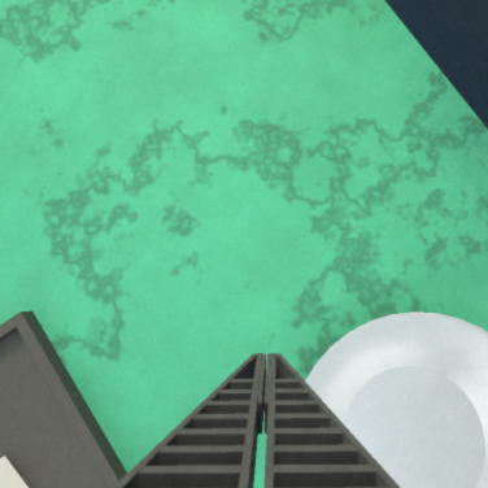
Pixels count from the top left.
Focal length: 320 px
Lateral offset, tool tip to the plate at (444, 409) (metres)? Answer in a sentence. The off-center distance of the plate at (444, 409) from the gripper centerline is 0.11m to the right.
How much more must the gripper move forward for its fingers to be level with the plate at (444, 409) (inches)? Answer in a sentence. The forward distance from the fingertips along the gripper's pointing direction to the plate at (444, 409) is 3in.
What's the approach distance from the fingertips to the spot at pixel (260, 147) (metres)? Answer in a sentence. Ignoring sideways offset, the spot at pixel (260, 147) is ahead of the fingertips along the gripper's axis by 0.13m.
